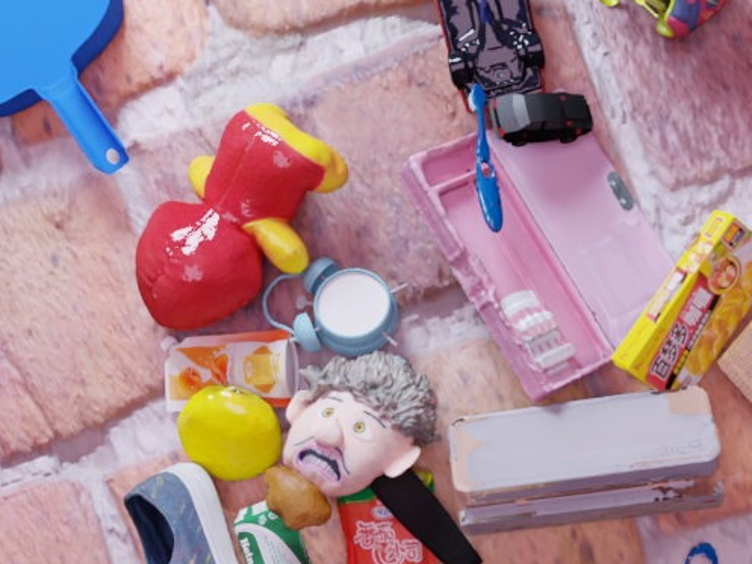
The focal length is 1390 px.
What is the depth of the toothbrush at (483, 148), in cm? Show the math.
Edge pixels: (472, 83), (494, 232)
Physical size across the view ≈ 12.6 cm
Apparent size = √((494 − 472)² + (232 − 83)²) = 151 px
Distance from the camera = focal length × physical size ÷ apparent size = 1390 × 12.6 ÷ 151 = 116.0 cm
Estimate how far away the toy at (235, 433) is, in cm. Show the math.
Edge pixels: (177, 432), (282, 432)
Physical size across the view ≈ 9.1 cm
Apparent size = 282 − 177 = 105 px
Distance from the camera = focal length × physical size ÷ apparent size = 1390 × 9.1 ÷ 105 = 120.5 cm
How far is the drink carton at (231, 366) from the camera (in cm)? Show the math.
Edge pixels: (164, 375), (297, 366)
Physical size across the view ≈ 11.9 cm
Apparent size = √((297 − 164)² + (375 − 366)²) = 133 px
Distance from the camera = focal length × physical size ÷ apparent size = 1390 × 11.9 ÷ 133 = 124.4 cm
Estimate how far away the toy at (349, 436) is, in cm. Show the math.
Edge pixels: (285, 419), (438, 419)
Physical size across the view ≈ 12.8 cm
Apparent size = 438 − 285 = 153 px
Distance from the camera = focal length × physical size ÷ apparent size = 1390 × 12.8 ÷ 153 = 116.3 cm
